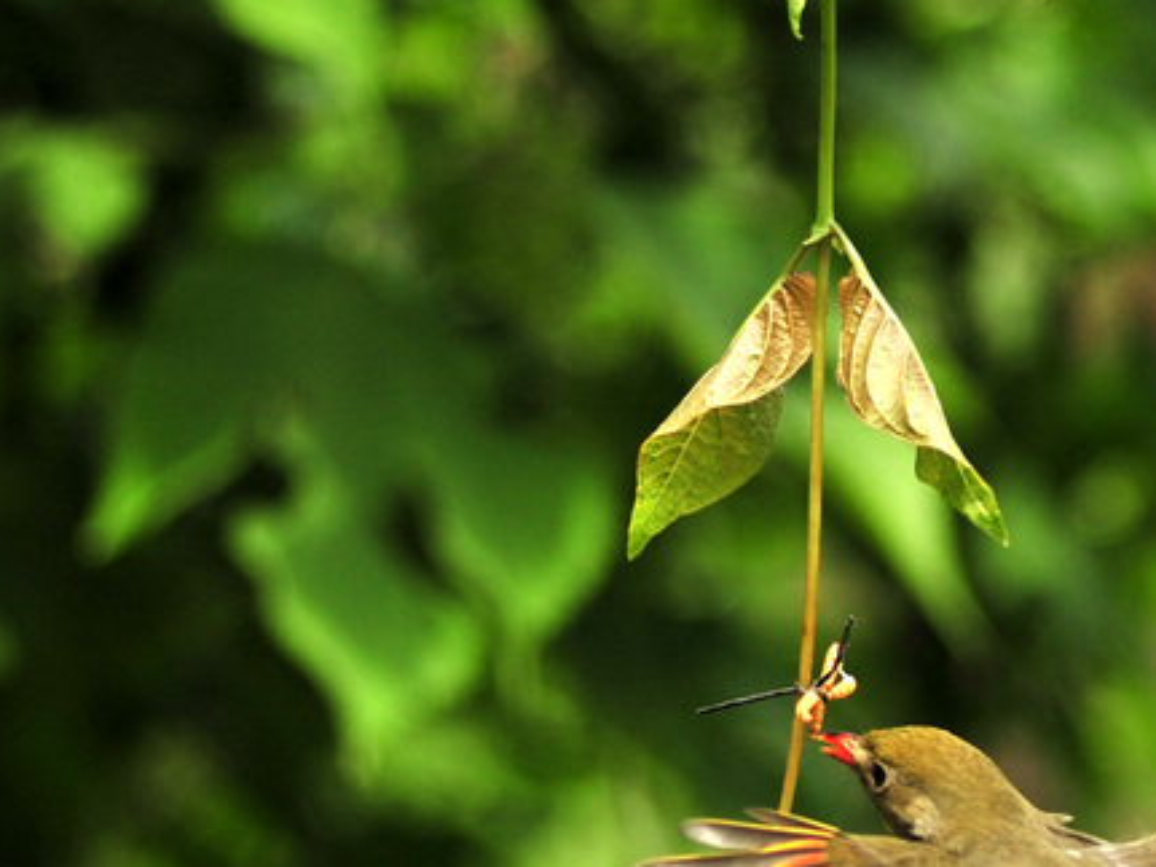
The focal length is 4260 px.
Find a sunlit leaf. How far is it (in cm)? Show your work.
Location: (725, 414)
Endpoints: (628, 556), (814, 283)
Size in pixels = √((814 − 628)² + (556 − 283)²) = 330 px
Physical size ≈ 7.1 cm
Depth = focal length × physical size ÷ size in pixels = 4260 × 7.1 ÷ 330 = 91.7 cm
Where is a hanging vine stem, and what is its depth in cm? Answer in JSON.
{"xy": [819, 331], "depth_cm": 87.5}
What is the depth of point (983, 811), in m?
0.96
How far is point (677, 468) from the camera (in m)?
0.90
